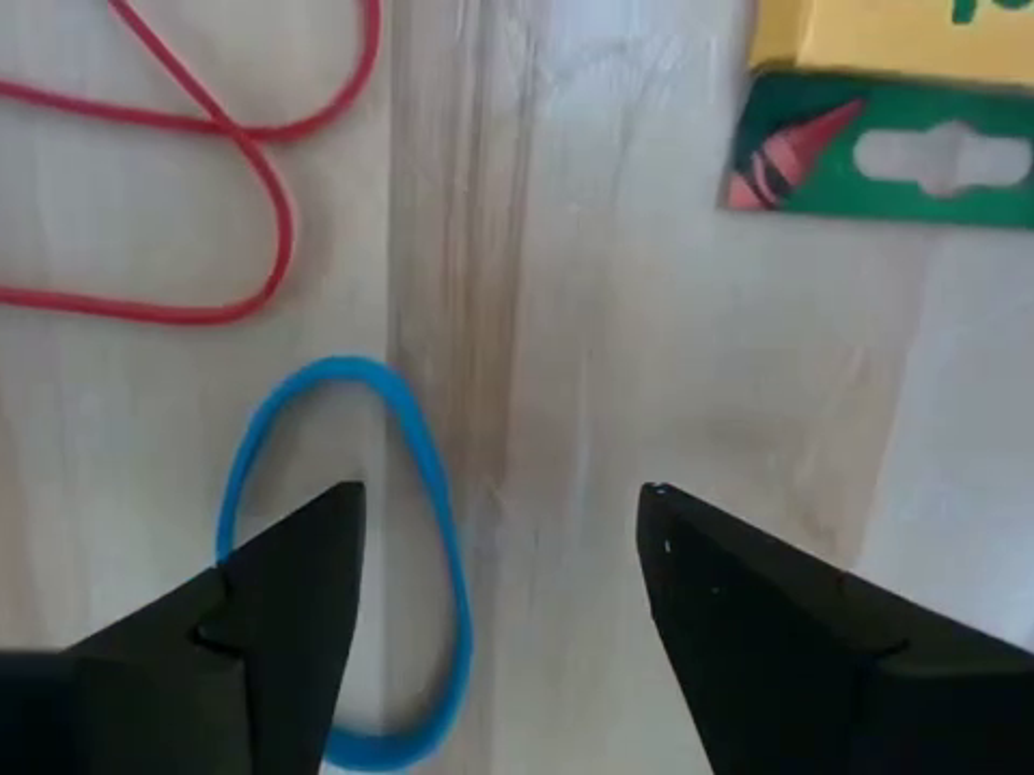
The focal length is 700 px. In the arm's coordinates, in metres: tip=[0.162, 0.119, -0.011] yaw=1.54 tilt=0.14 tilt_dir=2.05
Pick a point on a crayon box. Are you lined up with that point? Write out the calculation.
Crayon box: at (935, 110)
Spot straight below the gripper: (498, 498)
Error right in the picture ≈ 0.063 m
Error up in the picture ≈ 0.060 m
Picture right, in the arm's axes = (cos(yaw), sin(yaw)) = (cos(1.54), sin(1.54)) = (0.031, 1.000)
Picture up, in the arm's axes = (-sin(yaw), cos(yaw)) = (-1.000, 0.031)
Move = error right × picture right + error up × picture up = 0.063 × (0.031, 1.000) + 0.060 × (-1.000, 0.031) = (-0.058, 0.065) m
New position = tip + move = (0.162, 0.119) + (-0.058, 0.065) = (0.104, 0.184) m
Length of the move = √((-0.058)² + 0.065²) = 0.087 m
Lined up (within 0.02 m)? 0.087 ≥ 0.02, so no
